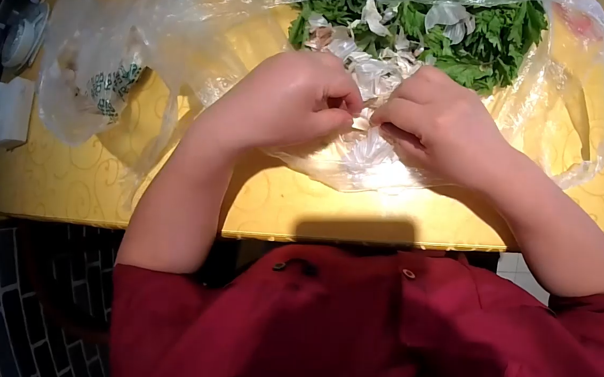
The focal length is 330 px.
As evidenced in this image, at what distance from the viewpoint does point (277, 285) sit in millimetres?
244

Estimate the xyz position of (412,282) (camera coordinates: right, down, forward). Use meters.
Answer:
(0.087, 0.075, 0.243)

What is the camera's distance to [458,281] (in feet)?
0.809

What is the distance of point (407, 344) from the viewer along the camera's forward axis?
193 millimetres

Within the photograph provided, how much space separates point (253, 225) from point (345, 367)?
0.199 meters

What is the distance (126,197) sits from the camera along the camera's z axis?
375 millimetres

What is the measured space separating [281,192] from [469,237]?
0.201 metres

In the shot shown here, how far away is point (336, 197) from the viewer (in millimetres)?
331

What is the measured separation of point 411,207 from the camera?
1.039 feet

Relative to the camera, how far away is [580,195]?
0.280 m

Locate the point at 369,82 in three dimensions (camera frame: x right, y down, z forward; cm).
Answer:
(6.0, -10.1, 29.2)

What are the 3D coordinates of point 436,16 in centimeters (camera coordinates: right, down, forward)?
(11.4, -16.5, 25.7)

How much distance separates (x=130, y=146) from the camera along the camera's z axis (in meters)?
0.375

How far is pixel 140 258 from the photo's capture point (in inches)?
11.08
